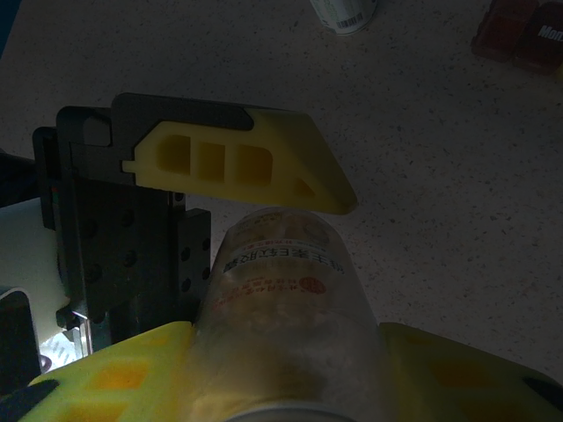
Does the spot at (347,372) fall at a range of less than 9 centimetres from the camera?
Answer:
Yep
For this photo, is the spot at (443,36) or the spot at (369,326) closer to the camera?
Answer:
The spot at (369,326)
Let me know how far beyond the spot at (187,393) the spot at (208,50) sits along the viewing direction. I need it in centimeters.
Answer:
Around 27.8 centimetres
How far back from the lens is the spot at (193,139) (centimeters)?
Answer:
Around 9.3 centimetres
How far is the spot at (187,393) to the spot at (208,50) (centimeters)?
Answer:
Around 34.8 centimetres
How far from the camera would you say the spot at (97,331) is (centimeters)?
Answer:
Around 12.9 centimetres
